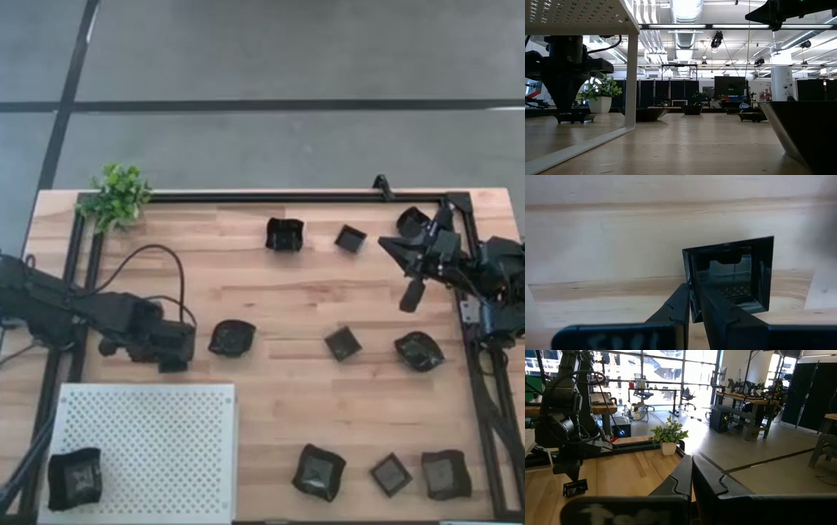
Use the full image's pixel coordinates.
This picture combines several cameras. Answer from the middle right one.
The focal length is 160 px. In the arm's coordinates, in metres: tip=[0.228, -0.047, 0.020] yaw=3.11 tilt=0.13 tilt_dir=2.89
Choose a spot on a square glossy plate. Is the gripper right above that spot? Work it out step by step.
Square glossy plate: pixel (734, 276)
Where the gripper would land: (691, 277)
Gap right in the picture ≈ 0.032 m
Gap up in the picture ≈ 0.005 m
Picture right, in the arm's axes = (cos(yaw), sin(yaw)) = (cos(3.11), sin(3.11)) = (-1.000, 0.032)
Picture up, in the arm's axes = (-sin(yaw), cos(yaw)) = (-0.032, -1.000)
Move = gap right × picture right + gap up × picture up = 0.032 × (-1.000, 0.032) + 0.005 × (-0.032, -1.000) = (-0.032, -0.004) m
Goal = tip + move = (0.228, -0.047) + (-0.032, -0.004) = (0.196, -0.051) m
Length of the move = √((-0.032)² + (-0.004)²) = 0.032 m
Lined up (within 0.02 m)? 0.032 ≥ 0.02, so no
